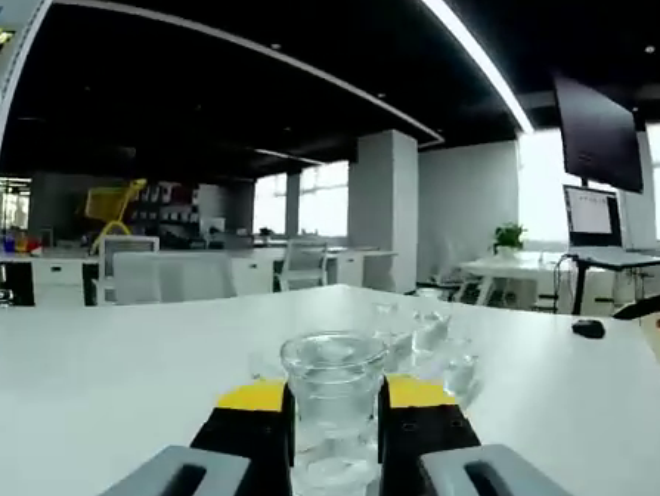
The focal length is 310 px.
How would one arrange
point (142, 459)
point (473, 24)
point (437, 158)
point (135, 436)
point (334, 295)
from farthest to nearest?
point (437, 158)
point (473, 24)
point (334, 295)
point (135, 436)
point (142, 459)

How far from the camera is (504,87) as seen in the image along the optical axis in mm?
2657

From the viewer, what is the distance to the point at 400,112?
155.81 inches

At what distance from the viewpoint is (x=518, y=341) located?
1.971 feet

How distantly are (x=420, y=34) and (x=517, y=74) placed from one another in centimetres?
136.1

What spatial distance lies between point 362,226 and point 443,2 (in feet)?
11.723

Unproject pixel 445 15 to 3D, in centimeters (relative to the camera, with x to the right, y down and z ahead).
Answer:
(83.9, -167.2, 168.7)

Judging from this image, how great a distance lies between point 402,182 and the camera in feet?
15.017

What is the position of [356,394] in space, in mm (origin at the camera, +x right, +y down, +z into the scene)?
(8, 47, 91)

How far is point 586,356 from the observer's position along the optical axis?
442 mm

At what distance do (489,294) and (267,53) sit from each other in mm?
2898

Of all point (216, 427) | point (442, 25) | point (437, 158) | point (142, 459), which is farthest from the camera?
point (437, 158)

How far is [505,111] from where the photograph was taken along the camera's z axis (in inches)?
148.57

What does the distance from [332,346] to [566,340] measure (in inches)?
28.79

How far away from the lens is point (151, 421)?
0.301 meters

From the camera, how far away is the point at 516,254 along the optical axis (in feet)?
9.321

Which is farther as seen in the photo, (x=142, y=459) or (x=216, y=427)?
(x=142, y=459)

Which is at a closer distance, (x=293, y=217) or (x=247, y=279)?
(x=247, y=279)

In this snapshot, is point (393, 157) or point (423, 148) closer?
point (393, 157)

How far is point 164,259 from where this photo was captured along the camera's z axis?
3.126 feet

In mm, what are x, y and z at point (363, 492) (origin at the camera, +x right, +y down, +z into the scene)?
(31, 234, 229)

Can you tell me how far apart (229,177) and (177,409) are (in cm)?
575.2

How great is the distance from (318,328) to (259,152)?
5.395m
